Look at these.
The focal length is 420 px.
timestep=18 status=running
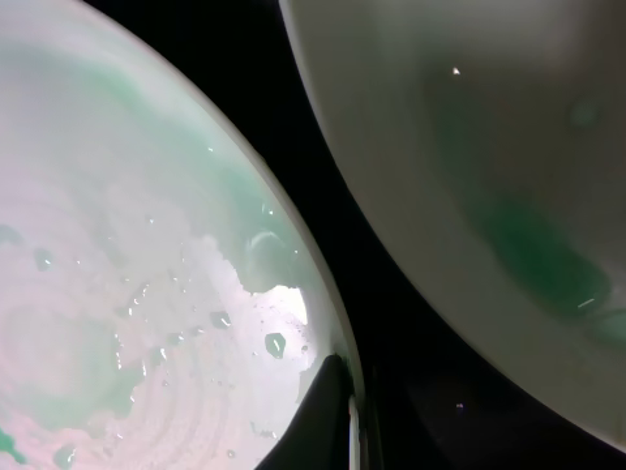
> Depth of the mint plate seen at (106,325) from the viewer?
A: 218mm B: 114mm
B
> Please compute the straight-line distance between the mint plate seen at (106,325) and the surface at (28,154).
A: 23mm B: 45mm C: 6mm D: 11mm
B
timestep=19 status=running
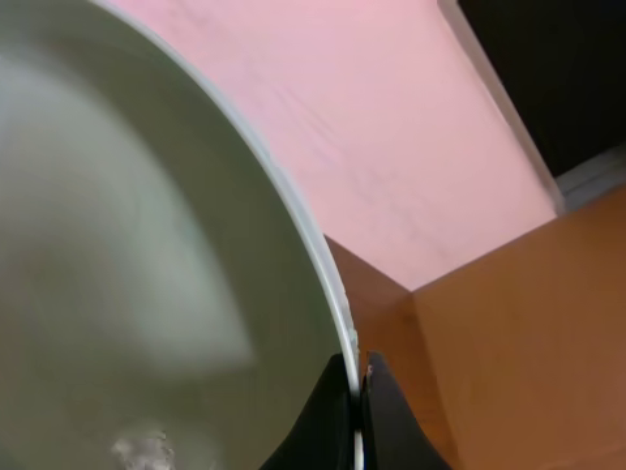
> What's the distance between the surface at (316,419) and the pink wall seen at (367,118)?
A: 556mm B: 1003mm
A
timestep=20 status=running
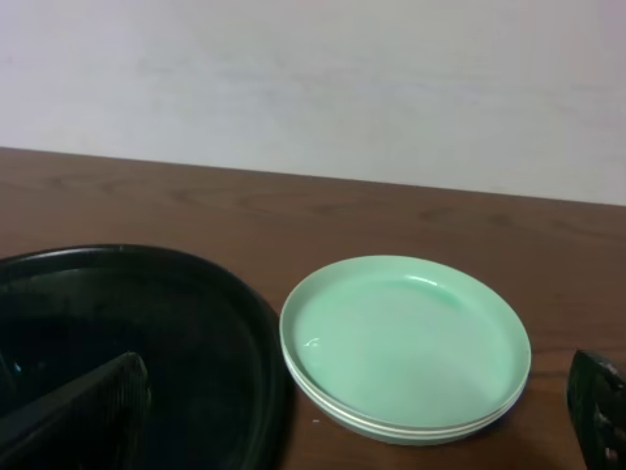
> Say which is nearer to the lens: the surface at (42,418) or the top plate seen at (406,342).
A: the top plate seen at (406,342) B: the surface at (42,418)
B
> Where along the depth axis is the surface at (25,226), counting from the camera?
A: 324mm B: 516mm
B
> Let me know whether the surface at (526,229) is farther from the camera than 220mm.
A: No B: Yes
B
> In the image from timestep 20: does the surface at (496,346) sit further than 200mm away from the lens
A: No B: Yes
B
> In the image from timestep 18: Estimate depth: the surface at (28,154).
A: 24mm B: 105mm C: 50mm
B
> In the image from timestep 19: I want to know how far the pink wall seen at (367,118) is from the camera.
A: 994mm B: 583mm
B
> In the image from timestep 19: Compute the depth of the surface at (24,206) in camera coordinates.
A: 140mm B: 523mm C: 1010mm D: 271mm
A
